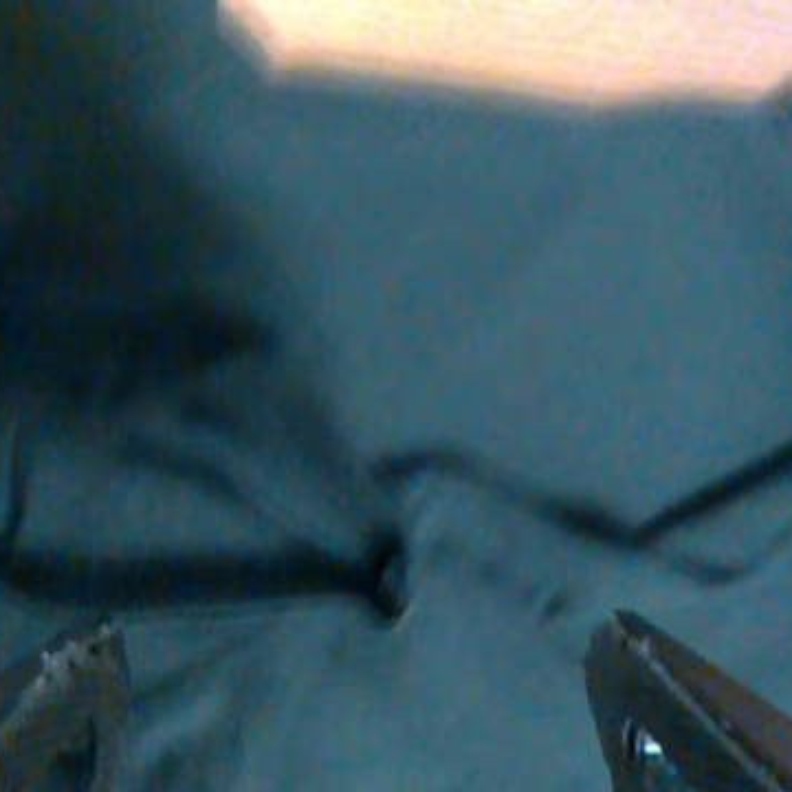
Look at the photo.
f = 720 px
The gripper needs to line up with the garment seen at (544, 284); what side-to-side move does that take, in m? 0.075 meters right.
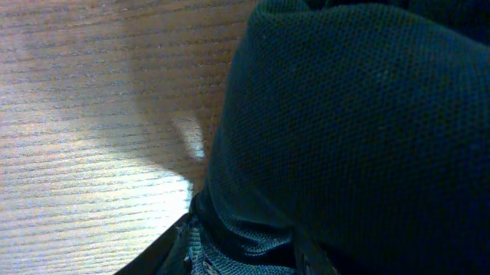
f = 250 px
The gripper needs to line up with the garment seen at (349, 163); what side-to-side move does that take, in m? 0.026 meters right.
